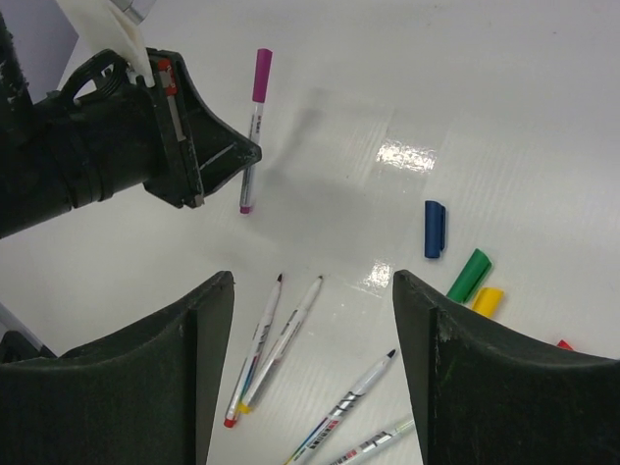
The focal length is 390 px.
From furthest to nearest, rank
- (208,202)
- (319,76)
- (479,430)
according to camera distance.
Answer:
(208,202) > (319,76) > (479,430)

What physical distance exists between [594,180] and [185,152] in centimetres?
26.4

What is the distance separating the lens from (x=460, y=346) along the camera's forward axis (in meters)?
0.080

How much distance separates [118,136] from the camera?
223mm

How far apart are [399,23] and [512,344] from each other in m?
0.335

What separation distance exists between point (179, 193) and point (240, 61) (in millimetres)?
223

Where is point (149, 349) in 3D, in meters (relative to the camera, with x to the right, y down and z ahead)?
(-0.032, 0.023, 0.076)

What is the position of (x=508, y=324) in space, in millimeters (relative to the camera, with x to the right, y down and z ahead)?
(130, 60, 248)

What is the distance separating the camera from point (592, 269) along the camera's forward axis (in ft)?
0.767

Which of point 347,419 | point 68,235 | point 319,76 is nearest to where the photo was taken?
point 347,419

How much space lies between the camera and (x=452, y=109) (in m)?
0.297

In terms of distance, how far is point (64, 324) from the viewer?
45.6 cm

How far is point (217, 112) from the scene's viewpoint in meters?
0.416

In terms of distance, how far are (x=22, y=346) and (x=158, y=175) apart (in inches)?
14.66

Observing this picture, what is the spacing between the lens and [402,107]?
0.317 metres

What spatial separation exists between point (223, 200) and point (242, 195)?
0.034 metres

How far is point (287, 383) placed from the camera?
1.014ft

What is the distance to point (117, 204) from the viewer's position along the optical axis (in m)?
0.460

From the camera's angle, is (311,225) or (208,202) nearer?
(311,225)

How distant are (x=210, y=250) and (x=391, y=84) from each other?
0.225 metres

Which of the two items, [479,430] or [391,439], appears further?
[391,439]

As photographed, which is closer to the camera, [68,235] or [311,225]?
[311,225]

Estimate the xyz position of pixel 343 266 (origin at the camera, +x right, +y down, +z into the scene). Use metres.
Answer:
(0.027, 0.027, 0.310)
